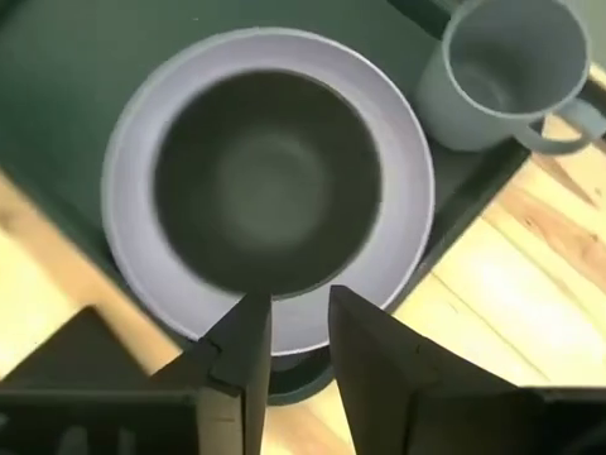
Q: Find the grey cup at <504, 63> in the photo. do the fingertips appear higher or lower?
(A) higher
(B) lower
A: B
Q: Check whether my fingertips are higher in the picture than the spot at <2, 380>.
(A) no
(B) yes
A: B
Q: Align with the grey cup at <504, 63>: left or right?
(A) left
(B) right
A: B
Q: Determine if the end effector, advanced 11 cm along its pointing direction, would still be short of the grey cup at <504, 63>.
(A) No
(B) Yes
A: B
